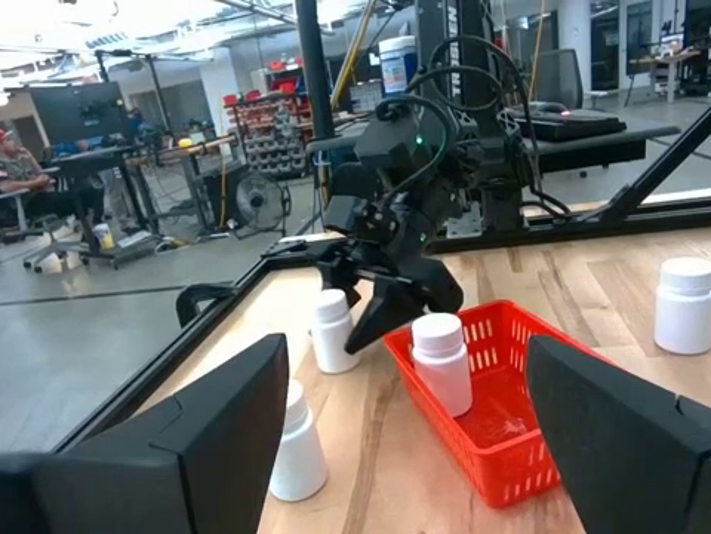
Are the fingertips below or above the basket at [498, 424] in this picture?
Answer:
above
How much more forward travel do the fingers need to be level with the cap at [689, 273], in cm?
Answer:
24.3 cm
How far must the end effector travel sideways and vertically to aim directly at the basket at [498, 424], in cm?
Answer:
right 8.4 cm, down 16.4 cm
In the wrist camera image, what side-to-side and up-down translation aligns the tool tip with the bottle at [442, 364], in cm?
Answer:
right 4.3 cm, down 12.1 cm
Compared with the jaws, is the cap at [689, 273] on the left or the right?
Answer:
right
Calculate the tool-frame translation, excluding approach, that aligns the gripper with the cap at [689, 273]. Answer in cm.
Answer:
right 23.4 cm, down 6.9 cm
